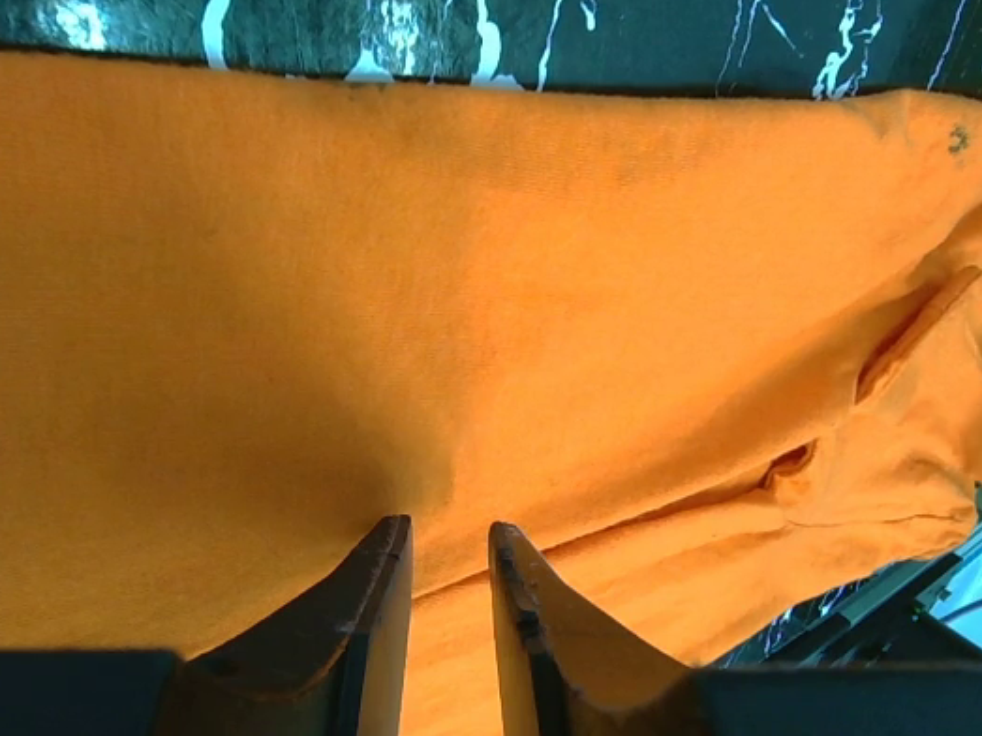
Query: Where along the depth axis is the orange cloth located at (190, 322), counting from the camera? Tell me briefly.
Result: Looks like 10.3 cm.
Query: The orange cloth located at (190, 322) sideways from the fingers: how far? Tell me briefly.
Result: Roughly 3.6 cm left for the orange cloth located at (190, 322).
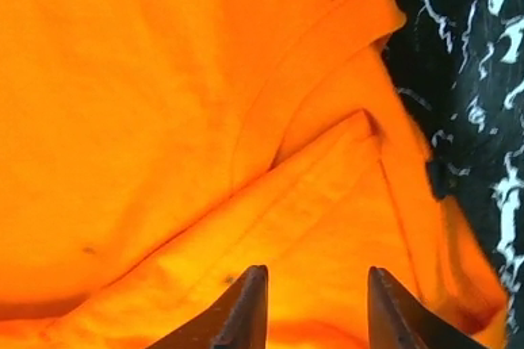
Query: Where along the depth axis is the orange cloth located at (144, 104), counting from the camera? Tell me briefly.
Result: Looks like 22.8 cm.
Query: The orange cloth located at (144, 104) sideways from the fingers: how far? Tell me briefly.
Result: Roughly 7.5 cm left for the orange cloth located at (144, 104).
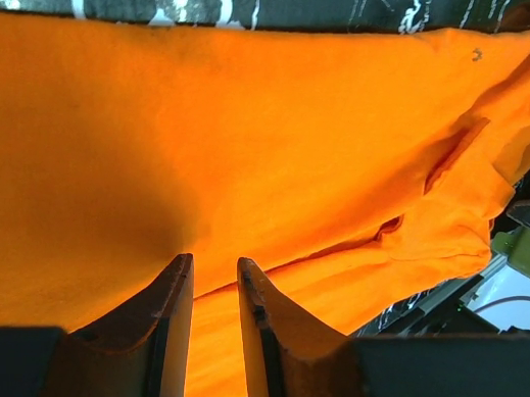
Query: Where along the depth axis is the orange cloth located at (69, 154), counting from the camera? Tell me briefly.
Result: Looks like 10.5 cm.
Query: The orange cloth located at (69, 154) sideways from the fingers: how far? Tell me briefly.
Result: Roughly 3.8 cm left for the orange cloth located at (69, 154).
